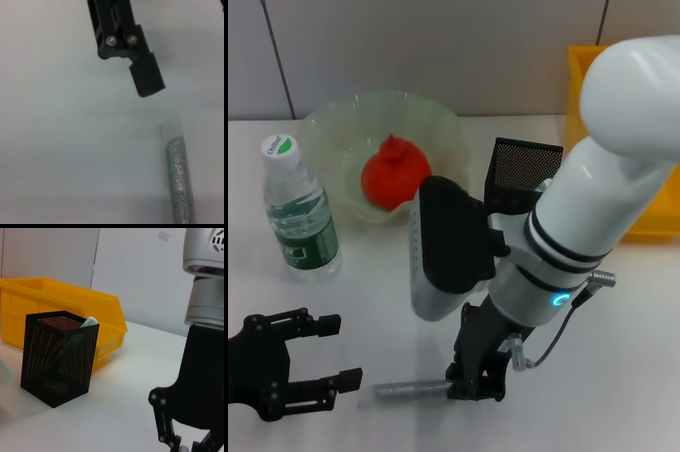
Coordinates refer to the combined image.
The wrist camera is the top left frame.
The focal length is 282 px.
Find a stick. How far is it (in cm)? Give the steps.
Pixel: (179, 187)
Edge pixels: (168, 172), (188, 169)
Size in the image = √((188 − 168)² + (172 − 169)²) = 20 px
Physical size ≈ 1.4 cm
Depth = focal length × physical size ÷ size in the image = 282 × 1.4 ÷ 20 = 19.7 cm
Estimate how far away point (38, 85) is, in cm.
24.5
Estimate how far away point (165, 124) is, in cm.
22.5
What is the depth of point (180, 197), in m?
0.20
